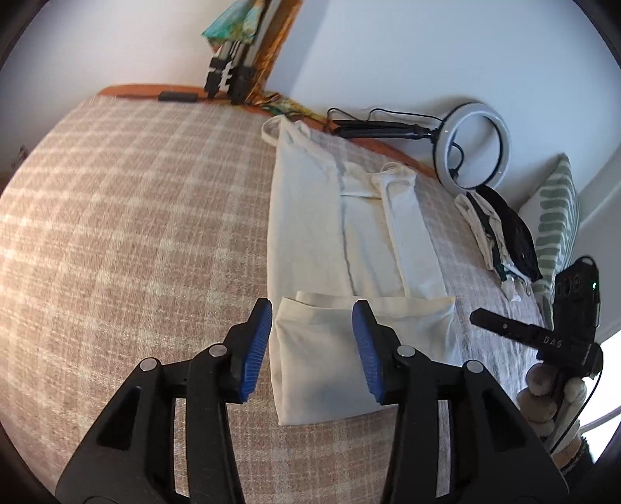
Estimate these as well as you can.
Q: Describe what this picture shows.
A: A black gripper with blue-tipped fingers is over a cream garment lying on a beige checked surface, with another robotic gripper on the right and a ring-shaped device near the wall.
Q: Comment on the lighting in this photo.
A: The scene is fairly evenly lit, with a very bright patch at the lower right edge.
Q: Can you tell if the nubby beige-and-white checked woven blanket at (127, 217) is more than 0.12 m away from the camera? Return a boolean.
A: True
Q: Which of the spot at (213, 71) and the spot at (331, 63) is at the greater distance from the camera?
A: spot at (331, 63)
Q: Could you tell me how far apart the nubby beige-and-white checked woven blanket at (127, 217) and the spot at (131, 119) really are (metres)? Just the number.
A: 0.186
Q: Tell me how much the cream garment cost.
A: Can't tell the price from a photo.
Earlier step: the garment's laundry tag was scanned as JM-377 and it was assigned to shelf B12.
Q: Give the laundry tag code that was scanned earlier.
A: JM-377
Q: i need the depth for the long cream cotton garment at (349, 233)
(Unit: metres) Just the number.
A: 0.255
